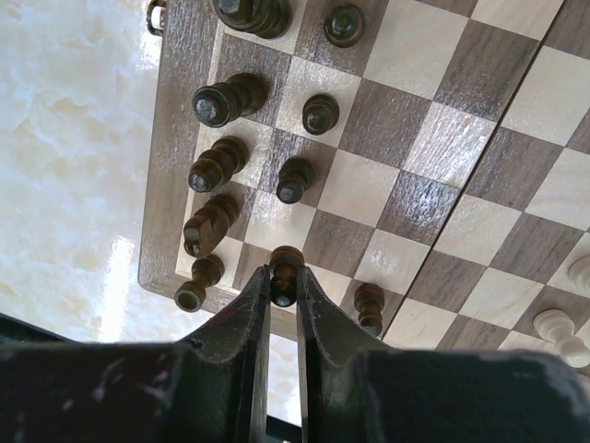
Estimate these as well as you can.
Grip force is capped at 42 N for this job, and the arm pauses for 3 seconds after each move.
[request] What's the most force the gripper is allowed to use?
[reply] The grip force is capped at 42 N.
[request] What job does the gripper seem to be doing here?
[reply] Moving or placing a chess piece
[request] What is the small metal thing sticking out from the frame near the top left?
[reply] A brass-coloured clasp or hook
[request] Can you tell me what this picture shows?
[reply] A black gripper is closed around a dark piece on a wooden chessboard, with other dark pieces nearby and a few pale ones at the right edge.
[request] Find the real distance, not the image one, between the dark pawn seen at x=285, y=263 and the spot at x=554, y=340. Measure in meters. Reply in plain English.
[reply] Around 0.135 m, point to point.
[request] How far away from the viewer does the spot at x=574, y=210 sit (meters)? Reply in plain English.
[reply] The camera is 0.157 m from the spot at x=574, y=210.
